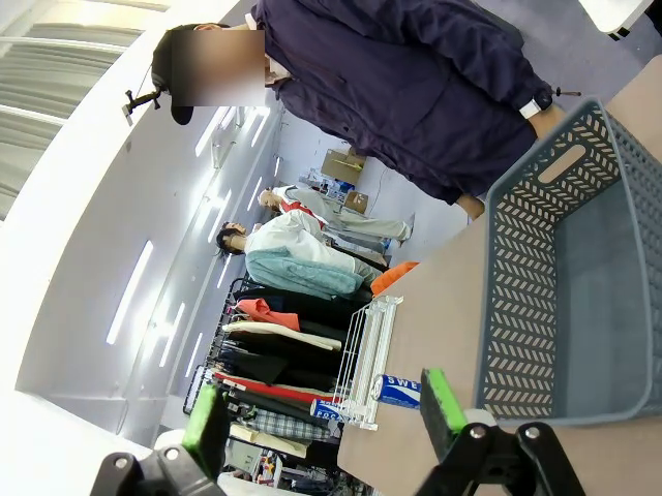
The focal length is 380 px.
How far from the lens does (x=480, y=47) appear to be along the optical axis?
0.520m

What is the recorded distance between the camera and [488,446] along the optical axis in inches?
3.72

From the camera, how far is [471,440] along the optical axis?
96 millimetres

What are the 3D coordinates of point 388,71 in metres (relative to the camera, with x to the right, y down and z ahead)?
(0.112, -0.336, 0.612)

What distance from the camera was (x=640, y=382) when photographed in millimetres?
269

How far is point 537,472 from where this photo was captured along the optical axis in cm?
7.9

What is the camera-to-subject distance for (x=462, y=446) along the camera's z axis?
3.73 inches

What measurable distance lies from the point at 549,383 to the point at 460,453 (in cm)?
42.2

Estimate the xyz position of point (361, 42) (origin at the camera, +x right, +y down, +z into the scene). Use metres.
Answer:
(0.064, -0.388, 0.596)

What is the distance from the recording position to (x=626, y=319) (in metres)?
0.320

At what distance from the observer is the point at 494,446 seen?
3.78 inches

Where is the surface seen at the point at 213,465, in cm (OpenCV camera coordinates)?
(-3.9, 7.2, 11.4)

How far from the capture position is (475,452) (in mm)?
92
